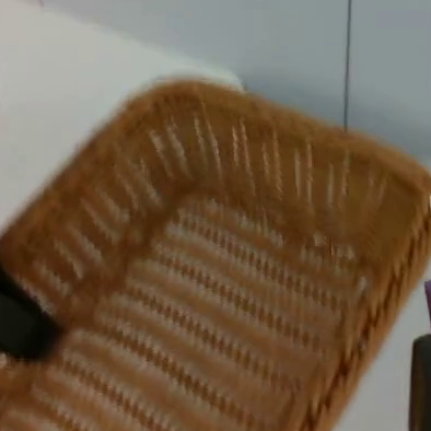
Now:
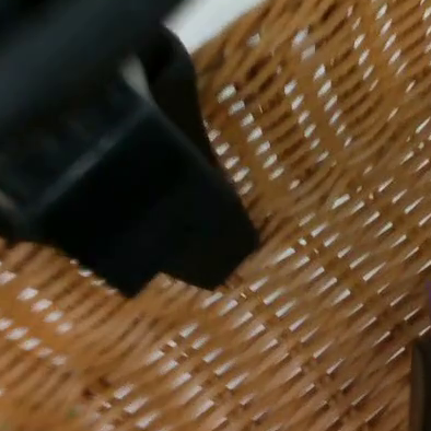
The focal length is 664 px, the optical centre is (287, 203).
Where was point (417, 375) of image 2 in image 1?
on the gripper
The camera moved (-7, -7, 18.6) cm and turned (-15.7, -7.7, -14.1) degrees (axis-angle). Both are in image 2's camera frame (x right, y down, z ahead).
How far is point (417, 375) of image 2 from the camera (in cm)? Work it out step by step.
Same point in image 1: it moves with the camera, so can't triangulate
Estimated depth ≈ 10.8 cm
